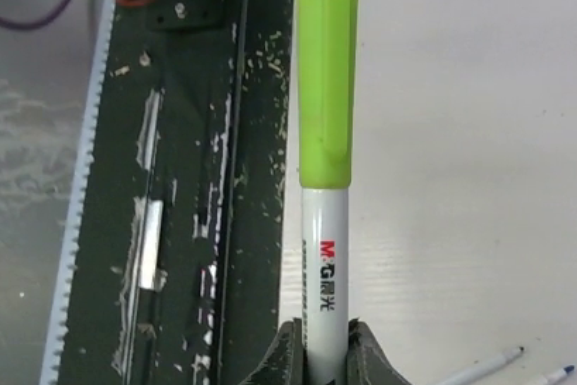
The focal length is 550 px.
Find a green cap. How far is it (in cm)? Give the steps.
Position in the image: (328, 4)
Opposite edges: (299, 85), (353, 85)
Span in the image = 353 - 299 = 54 px
Physical span ≈ 1.0 cm
Distance from the camera = focal length · physical span / span in the image = 550 · 1.0 / 54 = 10.2 cm
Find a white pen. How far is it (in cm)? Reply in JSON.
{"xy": [481, 370], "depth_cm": 34.5}
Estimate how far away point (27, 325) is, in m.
0.406
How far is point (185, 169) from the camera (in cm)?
42.5
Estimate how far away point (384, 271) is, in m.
0.379
